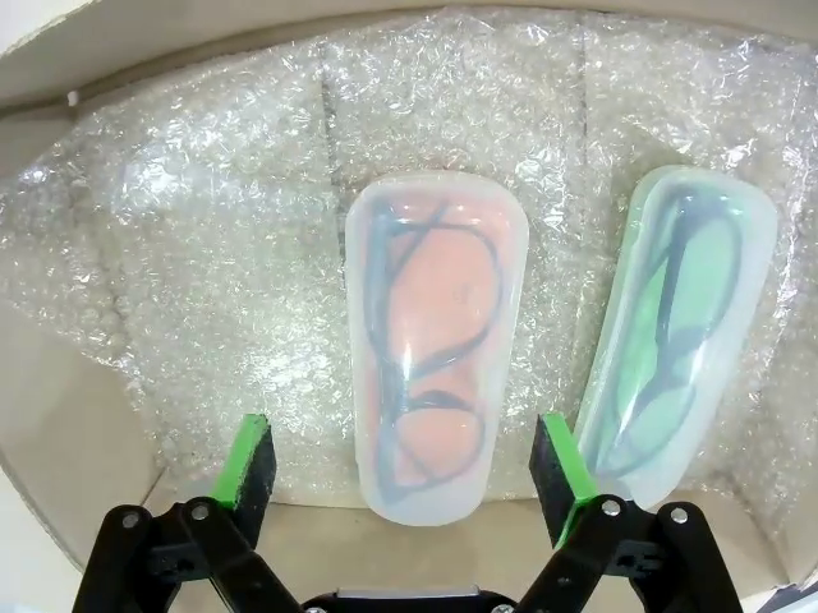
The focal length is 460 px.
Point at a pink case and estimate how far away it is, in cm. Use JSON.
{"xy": [435, 370], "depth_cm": 18.4}
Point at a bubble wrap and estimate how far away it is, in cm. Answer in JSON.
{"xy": [216, 256], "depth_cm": 18.2}
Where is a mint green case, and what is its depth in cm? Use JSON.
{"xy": [670, 332], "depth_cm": 16.2}
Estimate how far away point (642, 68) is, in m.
0.136
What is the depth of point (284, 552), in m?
0.227
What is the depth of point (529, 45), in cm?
13.7
